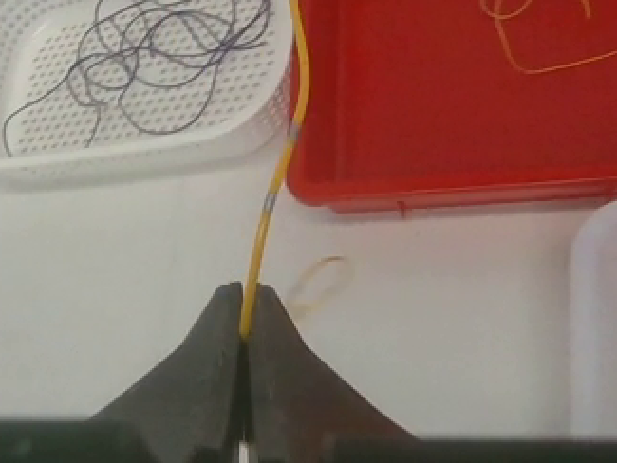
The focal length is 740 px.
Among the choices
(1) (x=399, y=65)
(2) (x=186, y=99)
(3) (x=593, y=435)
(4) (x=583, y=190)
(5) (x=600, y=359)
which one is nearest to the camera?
(3) (x=593, y=435)

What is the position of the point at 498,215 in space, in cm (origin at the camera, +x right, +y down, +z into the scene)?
(14.0, -1.2, 56.3)

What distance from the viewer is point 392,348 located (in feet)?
1.805

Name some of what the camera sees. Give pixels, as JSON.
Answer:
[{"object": "yellow strand", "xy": [299, 38]}]

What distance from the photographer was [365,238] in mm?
587

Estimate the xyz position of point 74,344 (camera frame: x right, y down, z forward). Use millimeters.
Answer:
(-202, 98, 628)

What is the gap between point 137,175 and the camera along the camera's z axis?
26.30 inches

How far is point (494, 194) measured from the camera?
520mm

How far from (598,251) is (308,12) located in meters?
0.291

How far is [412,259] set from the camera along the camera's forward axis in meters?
0.570

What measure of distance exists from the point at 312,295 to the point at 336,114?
15.3 centimetres

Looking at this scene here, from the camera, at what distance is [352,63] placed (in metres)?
0.642

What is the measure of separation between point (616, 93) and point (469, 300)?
189 millimetres

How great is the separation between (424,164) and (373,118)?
6.2 centimetres

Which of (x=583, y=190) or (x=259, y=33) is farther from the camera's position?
(x=259, y=33)

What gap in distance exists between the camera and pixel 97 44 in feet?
2.407

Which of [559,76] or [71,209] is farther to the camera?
[71,209]

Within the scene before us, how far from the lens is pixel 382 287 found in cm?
56.9
